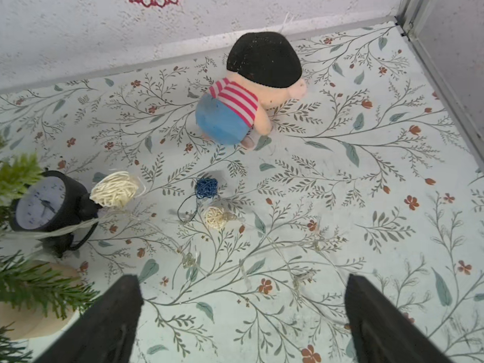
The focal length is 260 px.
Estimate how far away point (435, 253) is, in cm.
30.0
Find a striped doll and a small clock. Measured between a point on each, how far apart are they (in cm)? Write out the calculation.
Striped doll: at (236, 106), depth ≈ 35.4 cm
Small clock: at (47, 206), depth ≈ 35.7 cm
Offset in the image plane ≈ 29.1 cm
Depth offset = 35.7 - 35.4 = 0.3 cm
Total distance = √(offset in the image plane² + depth offset²) = √(29.1² + 0.3²) = 29.1 cm
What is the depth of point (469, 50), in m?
0.408
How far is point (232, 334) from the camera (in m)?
0.289
